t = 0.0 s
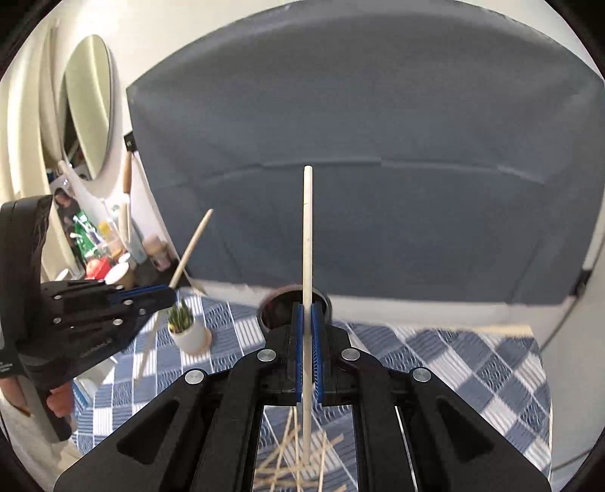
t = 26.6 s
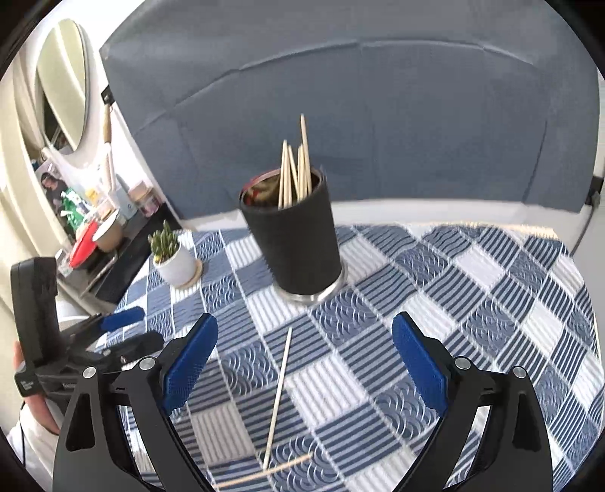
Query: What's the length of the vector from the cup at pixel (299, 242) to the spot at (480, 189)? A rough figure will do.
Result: 15 inches
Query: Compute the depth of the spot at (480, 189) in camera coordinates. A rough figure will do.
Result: 14 inches
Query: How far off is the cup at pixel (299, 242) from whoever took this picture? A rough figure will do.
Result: 10 inches
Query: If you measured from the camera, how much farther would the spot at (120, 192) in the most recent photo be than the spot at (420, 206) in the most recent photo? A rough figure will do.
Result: 6 inches
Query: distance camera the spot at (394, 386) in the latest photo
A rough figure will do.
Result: 9 inches
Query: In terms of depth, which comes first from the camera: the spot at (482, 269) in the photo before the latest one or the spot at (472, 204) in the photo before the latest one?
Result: The spot at (472, 204) in the photo before the latest one
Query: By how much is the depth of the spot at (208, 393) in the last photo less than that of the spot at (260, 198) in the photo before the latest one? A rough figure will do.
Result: 7 inches
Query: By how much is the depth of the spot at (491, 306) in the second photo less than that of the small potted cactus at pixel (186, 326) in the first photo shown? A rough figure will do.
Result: 7 inches
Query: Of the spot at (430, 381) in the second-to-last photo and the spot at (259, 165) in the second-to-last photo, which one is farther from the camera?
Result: The spot at (259, 165) in the second-to-last photo
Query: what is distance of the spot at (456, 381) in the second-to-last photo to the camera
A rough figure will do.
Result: 12 inches
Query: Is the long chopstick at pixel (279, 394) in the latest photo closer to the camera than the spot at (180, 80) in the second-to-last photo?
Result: Yes
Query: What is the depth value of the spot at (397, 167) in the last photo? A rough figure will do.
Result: 15 inches
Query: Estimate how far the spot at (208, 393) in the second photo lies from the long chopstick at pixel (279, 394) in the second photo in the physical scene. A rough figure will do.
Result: 4 inches
